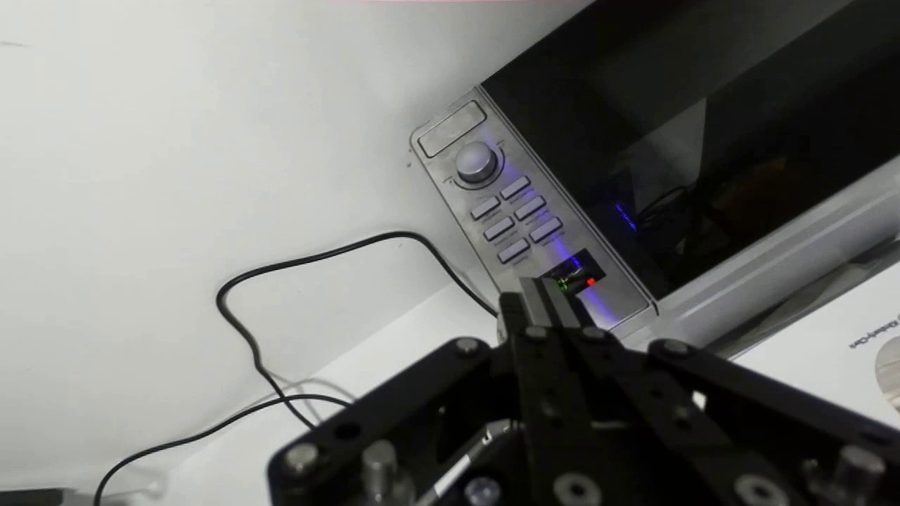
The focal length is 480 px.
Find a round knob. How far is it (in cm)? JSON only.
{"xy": [476, 157], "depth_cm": 36.9}
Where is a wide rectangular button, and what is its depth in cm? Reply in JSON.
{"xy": [504, 223], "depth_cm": 35.0}
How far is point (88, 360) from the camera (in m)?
0.493
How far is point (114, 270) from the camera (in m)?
0.419
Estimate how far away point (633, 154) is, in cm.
33.2
